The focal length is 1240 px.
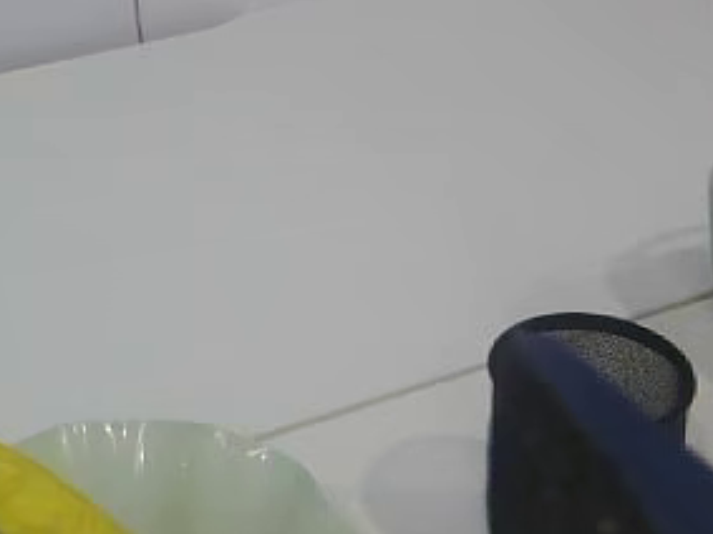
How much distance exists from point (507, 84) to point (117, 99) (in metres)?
0.32

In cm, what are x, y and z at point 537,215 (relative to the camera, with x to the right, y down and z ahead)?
(12.0, -3.6, 85.2)

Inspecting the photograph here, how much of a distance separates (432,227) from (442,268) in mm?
48

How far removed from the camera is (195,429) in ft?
1.95

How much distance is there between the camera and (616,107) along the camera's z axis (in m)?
0.99

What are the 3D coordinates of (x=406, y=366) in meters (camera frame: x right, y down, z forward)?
(0.027, 0.055, 0.717)

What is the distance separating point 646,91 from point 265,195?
32.9 cm

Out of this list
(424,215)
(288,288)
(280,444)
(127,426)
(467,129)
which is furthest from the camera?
(467,129)

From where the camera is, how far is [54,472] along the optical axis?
58.0 centimetres

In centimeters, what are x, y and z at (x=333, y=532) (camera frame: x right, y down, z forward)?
(-1.1, 11.0, 54.1)

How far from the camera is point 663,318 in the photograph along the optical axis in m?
0.75

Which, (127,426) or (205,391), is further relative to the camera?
(205,391)

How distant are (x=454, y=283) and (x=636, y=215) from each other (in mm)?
146

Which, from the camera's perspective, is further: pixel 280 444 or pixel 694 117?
pixel 694 117

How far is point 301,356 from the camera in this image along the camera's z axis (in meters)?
0.72

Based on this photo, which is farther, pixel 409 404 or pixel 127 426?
pixel 409 404

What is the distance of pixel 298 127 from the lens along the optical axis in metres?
0.97

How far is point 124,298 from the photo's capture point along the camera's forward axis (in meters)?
0.78

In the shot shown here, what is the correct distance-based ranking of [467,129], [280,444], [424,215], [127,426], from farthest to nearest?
[467,129]
[424,215]
[280,444]
[127,426]

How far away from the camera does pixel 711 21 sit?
1124 millimetres

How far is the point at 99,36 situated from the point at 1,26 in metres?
0.09

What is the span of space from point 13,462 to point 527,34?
70.4 centimetres

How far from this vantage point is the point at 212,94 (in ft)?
3.36
